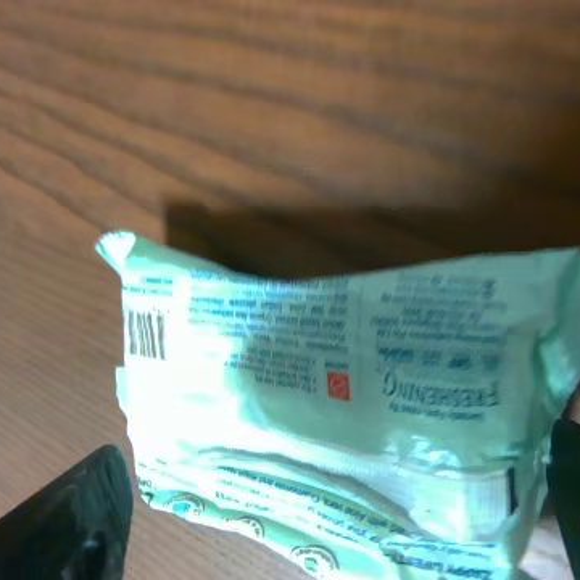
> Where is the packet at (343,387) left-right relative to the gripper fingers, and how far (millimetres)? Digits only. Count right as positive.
4
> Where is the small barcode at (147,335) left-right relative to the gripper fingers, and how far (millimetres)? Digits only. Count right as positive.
-43
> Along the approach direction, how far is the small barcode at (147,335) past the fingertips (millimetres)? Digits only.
38
